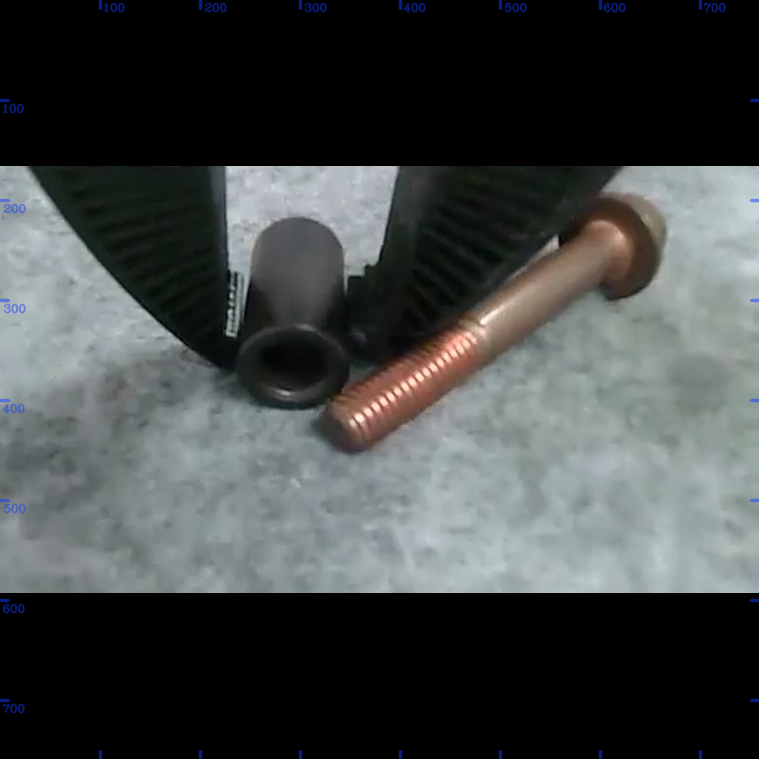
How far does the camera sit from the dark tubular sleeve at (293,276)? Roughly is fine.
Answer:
About 11 centimeters.
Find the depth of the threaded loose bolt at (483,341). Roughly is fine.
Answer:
About 11 centimeters.
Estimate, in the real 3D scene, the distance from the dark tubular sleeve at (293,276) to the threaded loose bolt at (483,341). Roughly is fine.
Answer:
About 3 centimeters.
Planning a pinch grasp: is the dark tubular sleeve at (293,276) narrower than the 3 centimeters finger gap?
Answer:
Yes.
